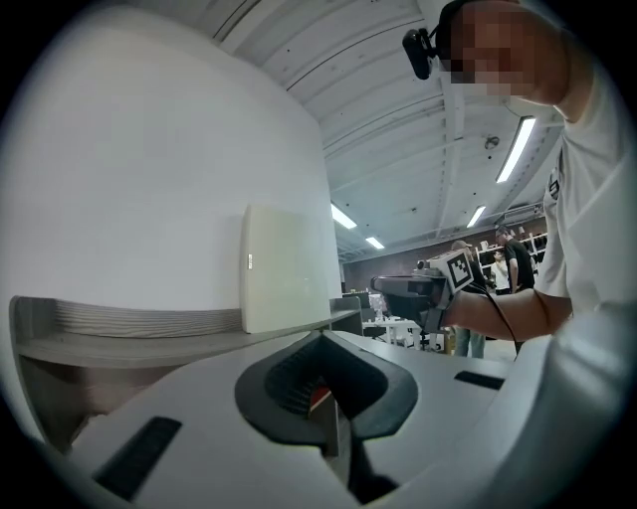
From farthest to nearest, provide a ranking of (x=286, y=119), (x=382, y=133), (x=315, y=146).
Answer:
1. (x=382, y=133)
2. (x=315, y=146)
3. (x=286, y=119)

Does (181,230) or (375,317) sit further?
(375,317)

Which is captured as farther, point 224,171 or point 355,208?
point 355,208

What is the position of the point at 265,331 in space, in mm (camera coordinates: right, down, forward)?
(-141, 200, 353)

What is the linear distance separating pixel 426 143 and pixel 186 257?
109.49 inches

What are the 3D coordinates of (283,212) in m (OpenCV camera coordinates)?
(-0.125, -0.147, 0.499)

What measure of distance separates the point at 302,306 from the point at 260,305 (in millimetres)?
133

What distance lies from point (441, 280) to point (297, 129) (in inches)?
50.46

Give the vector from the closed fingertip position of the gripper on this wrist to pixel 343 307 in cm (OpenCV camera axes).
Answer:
(11.5, 21.3, 61.3)

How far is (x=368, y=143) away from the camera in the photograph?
1.698 meters

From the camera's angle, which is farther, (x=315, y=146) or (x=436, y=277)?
(x=315, y=146)

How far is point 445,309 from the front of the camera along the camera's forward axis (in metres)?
0.215

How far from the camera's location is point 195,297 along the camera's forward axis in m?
0.299

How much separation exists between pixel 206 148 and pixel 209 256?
0.385 metres

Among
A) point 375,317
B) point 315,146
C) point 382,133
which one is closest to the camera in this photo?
point 315,146

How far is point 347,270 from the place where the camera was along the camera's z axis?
18.233ft

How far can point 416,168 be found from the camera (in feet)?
6.863

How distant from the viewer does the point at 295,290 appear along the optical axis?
45.0 centimetres

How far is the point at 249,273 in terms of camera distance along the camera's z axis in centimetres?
37.3

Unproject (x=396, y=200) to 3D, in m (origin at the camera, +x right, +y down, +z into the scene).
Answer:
(1.709, -1.209, 3.004)

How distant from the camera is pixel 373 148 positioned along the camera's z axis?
1.770 meters

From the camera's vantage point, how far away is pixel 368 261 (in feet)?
17.677

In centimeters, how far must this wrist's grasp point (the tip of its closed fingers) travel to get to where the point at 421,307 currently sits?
22.0

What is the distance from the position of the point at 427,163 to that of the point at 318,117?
190.6 cm

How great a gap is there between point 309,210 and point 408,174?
2471 millimetres

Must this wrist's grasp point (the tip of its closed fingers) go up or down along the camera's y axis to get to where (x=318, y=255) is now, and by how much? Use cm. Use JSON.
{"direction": "up", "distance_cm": 4.9}

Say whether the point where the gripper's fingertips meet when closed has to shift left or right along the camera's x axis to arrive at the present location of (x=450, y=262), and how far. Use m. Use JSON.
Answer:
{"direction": "right", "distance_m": 0.221}
